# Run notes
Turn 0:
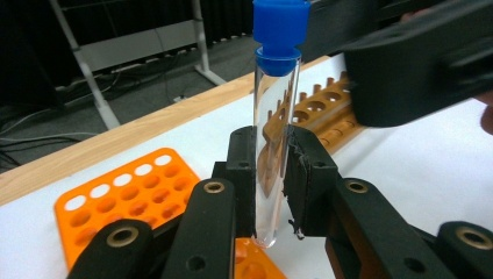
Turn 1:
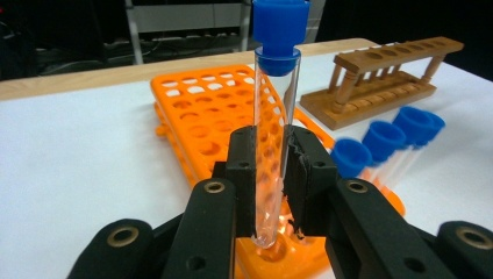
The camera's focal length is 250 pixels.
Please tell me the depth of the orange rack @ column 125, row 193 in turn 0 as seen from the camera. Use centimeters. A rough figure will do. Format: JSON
{"result_cm": 25}
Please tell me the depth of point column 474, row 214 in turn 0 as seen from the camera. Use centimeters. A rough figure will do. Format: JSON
{"result_cm": 27}
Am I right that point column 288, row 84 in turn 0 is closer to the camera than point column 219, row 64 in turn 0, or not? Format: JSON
{"result": true}
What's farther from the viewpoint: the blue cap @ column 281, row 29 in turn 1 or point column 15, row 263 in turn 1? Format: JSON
{"result": "point column 15, row 263 in turn 1"}
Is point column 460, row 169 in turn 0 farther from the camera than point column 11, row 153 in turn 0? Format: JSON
{"result": false}
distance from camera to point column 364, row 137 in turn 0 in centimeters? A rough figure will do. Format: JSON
{"result_cm": 37}
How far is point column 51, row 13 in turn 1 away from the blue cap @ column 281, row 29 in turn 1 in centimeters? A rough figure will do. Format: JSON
{"result_cm": 189}
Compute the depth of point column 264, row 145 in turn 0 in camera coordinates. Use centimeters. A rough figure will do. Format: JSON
{"result_cm": 8}
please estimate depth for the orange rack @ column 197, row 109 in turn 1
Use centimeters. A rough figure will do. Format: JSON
{"result_cm": 24}
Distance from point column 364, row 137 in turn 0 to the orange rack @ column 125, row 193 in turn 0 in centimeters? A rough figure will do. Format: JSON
{"result_cm": 32}
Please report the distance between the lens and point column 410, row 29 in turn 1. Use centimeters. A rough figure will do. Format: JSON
{"result_cm": 108}
